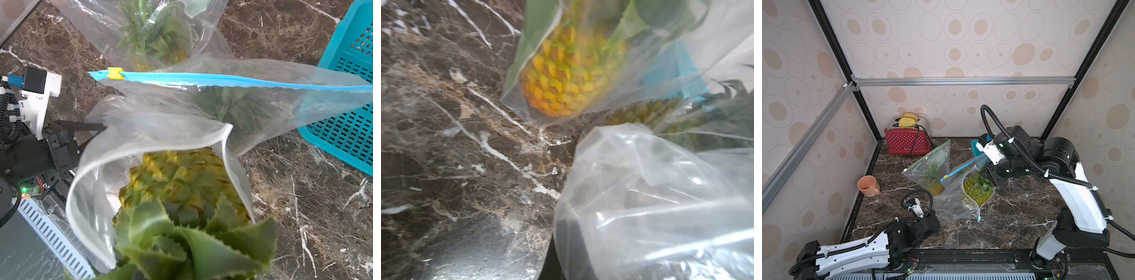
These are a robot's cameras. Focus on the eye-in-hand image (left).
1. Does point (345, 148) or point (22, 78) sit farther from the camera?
point (345, 148)
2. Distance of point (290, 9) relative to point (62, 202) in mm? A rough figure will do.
637
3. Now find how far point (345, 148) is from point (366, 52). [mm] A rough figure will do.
188
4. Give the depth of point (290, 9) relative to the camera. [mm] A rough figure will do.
515
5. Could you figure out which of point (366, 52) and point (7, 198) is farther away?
point (366, 52)
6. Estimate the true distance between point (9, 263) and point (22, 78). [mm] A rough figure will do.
394
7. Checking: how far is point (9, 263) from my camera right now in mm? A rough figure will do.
486
